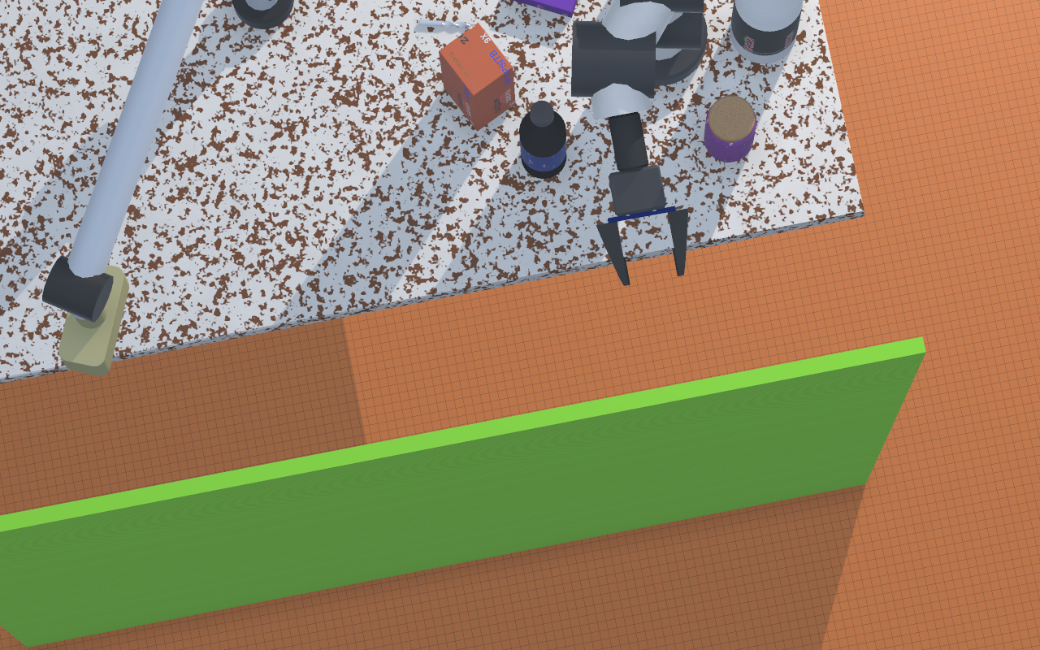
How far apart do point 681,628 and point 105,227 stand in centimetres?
143.4

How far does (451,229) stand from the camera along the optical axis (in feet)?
16.420

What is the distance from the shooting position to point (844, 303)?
5.796m

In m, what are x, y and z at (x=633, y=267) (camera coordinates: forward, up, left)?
(5.812, 0.087, -0.172)

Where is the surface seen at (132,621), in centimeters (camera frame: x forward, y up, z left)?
(565.7, -43.8, 57.3)

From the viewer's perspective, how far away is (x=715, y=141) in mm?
4932

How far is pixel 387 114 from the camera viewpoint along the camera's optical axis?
5.037 metres

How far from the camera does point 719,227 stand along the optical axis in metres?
4.999

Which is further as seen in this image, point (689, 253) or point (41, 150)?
point (689, 253)

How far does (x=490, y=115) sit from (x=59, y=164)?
571mm

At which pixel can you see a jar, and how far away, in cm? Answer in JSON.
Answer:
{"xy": [730, 128], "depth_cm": 490.9}

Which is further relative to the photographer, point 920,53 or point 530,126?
point 920,53

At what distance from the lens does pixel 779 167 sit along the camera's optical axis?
16.450 feet

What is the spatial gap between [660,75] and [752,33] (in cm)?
15.2

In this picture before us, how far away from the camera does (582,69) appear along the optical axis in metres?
4.805

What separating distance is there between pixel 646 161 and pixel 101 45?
764mm

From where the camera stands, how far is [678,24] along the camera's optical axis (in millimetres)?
4872
